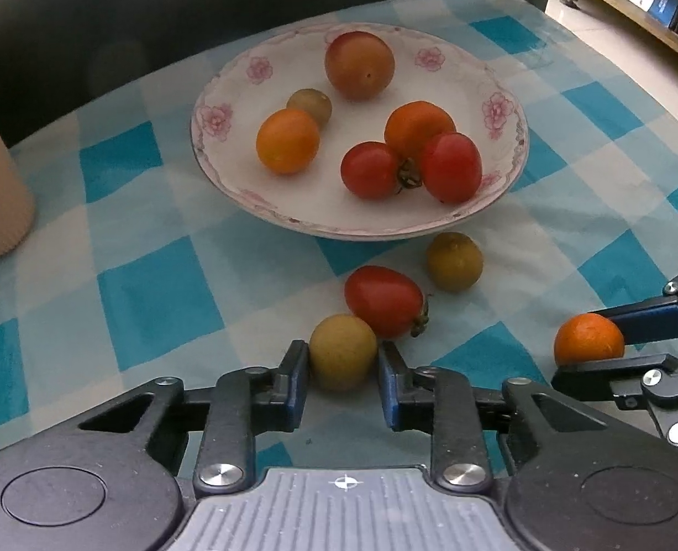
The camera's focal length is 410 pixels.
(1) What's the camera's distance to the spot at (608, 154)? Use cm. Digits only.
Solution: 23.0
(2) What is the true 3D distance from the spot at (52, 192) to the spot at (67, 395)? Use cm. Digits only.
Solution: 13.9
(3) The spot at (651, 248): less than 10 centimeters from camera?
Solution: no
